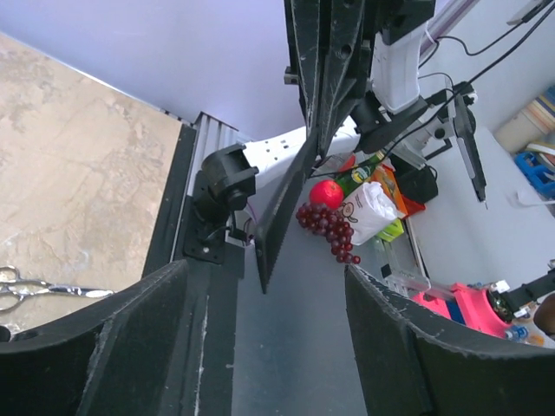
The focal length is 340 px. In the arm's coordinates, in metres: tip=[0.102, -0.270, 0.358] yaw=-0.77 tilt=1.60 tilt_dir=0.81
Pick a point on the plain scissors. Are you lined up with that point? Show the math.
Plain scissors: pixel (9, 286)
Where the gripper would land, going straight down: (264, 266)
Error right in the picture ≈ -0.140 m
Error up in the picture ≈ 0.120 m (as if seen from straight overhead; perspective puts the point's pixel below the landing spot)
Picture right, in the arm's axes = (cos(yaw), sin(yaw)) = (cos(-0.77), sin(-0.77)) = (0.718, -0.696)
Picture up, in the arm's axes = (-sin(yaw), cos(yaw)) = (0.696, 0.718)
Move = error right * picture right + error up * picture up = -0.140 * (0.718, -0.696) + 0.120 * (0.696, 0.718) = (-0.017, 0.184) m
New position = tip + move = (0.102, -0.270) + (-0.017, 0.184) = (0.085, -0.086) m
Length of the move = sqrt((-0.017)^2 + 0.184^2) = 0.185 m
Lined up (within 0.02 m)? 0.185 >= 0.02, so no
